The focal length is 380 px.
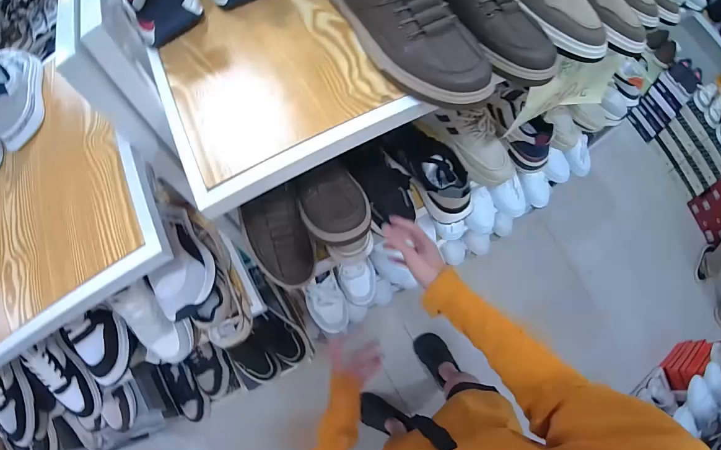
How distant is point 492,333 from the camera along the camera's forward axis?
1.475 feet

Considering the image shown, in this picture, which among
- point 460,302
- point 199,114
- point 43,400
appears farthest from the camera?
point 43,400

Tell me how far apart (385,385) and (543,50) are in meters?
1.284

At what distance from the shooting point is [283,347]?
978mm

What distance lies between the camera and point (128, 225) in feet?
1.125

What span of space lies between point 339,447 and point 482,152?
57.4 centimetres

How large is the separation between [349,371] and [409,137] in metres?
0.451

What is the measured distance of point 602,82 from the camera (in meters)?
0.594

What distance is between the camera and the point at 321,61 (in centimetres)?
40.4

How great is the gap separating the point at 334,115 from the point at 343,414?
413 mm

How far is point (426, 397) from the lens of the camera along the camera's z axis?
4.316ft

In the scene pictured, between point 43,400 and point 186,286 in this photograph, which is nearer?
point 186,286

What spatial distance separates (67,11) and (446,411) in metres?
0.824

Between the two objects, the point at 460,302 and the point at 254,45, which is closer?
the point at 254,45

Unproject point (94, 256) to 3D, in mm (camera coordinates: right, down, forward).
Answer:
(-279, 31, 330)

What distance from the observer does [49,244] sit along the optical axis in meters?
0.335

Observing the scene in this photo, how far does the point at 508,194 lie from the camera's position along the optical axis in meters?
1.064

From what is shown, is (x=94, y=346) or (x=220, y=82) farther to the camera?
(x=94, y=346)

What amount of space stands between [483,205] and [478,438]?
0.742 metres

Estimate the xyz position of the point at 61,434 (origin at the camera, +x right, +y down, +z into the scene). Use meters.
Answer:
(-0.914, 0.659, 0.773)

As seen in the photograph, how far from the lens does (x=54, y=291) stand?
31.6 cm

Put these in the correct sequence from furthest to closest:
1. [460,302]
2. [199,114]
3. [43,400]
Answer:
[43,400], [460,302], [199,114]

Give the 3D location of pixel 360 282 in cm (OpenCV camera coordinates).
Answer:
(0.1, 15.1, 99.8)
